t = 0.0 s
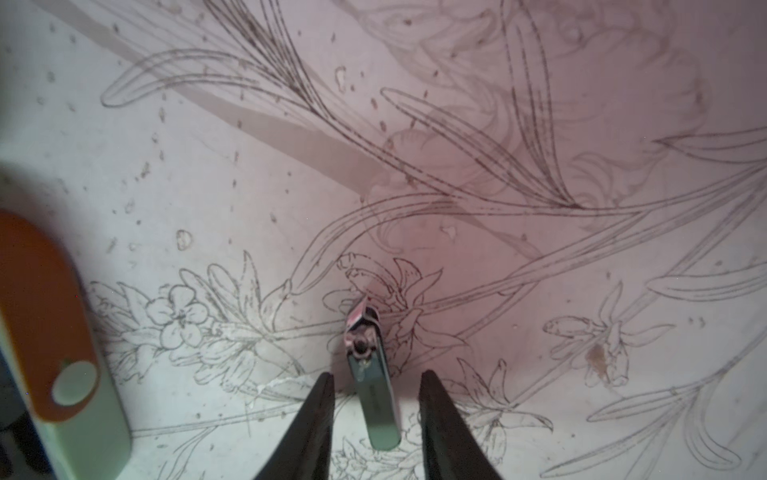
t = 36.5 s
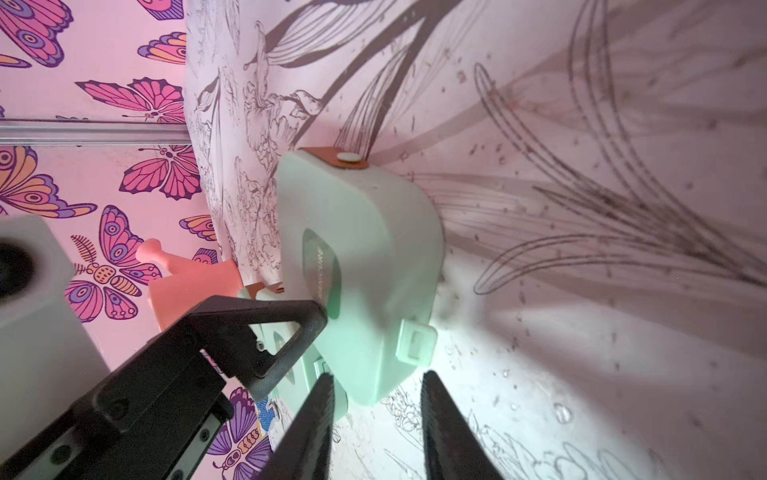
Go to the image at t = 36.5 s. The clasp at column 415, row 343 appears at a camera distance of 108 mm.
